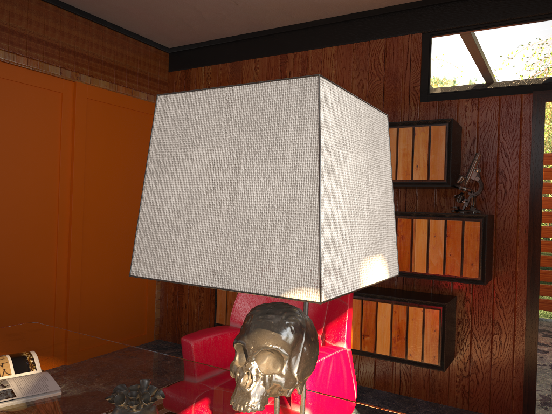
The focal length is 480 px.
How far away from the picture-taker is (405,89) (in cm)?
316

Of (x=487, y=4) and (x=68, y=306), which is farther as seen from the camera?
(x=68, y=306)

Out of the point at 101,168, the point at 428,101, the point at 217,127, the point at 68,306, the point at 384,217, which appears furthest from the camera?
the point at 101,168

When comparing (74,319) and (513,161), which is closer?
(513,161)

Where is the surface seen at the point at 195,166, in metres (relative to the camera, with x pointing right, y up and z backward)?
(-0.11, 0.06, -0.67)

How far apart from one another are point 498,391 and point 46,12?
377 centimetres

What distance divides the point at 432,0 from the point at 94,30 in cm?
240

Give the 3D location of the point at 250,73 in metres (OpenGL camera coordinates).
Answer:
(-0.20, 1.06, -3.80)

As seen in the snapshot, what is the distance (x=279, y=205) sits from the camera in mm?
595

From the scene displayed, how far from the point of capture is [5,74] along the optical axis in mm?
3046

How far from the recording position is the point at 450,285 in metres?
3.00

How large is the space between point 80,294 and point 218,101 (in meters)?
3.28

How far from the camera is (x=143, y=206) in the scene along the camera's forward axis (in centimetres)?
71

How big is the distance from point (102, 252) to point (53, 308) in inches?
21.0

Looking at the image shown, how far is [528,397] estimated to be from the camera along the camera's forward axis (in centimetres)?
276

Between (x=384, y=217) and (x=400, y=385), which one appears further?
(x=400, y=385)

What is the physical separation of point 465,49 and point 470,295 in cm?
153

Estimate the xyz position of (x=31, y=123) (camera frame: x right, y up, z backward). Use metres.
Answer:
(-1.64, 0.56, -3.21)

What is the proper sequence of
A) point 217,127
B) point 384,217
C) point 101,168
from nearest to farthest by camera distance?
point 217,127 → point 384,217 → point 101,168

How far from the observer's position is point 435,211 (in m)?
3.05

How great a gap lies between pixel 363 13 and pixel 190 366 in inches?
104

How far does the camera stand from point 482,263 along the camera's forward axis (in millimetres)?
2639

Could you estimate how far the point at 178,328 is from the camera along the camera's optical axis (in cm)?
413
